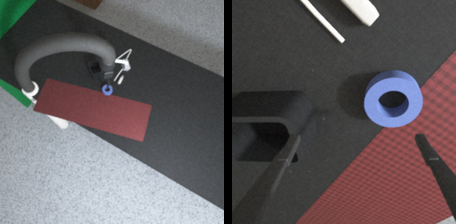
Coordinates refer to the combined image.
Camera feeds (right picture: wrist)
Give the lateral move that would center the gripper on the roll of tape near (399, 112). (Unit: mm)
Best guess: 45 mm to the right.
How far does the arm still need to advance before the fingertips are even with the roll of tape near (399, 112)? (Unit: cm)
I'd say 4.6 cm.
